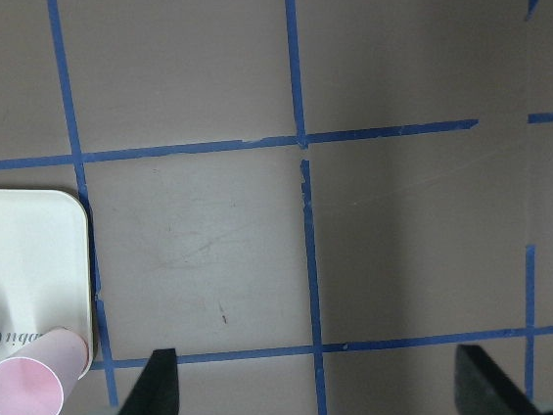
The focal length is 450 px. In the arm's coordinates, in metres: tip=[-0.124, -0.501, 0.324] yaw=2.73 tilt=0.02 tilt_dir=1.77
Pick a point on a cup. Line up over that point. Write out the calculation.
Cup: at (28, 387)
Where the gripper would land: (289, 208)
Gap right in the image ≈ -0.266 m
Gap up in the image ≈ -0.167 m
Image right, in the arm's axes = (cos(yaw), sin(yaw)) = (cos(2.73), sin(2.73)) = (-0.916, 0.400)
Image up, in the arm's axes = (-sin(yaw), cos(yaw)) = (-0.400, -0.916)
Move = gap right × image right + gap up × image up = -0.266 × (-0.916, 0.400) + (-0.167) × (-0.400, -0.916) = (0.310, 0.047) m
New position = tip + move = (-0.124, -0.501) + (0.310, 0.047) = (0.186, -0.454) m
Distance to move = √(0.310² + 0.047²) = 0.314 m
Lined up to begin with (within 0.02 m)? 0.314 ≥ 0.02, so no
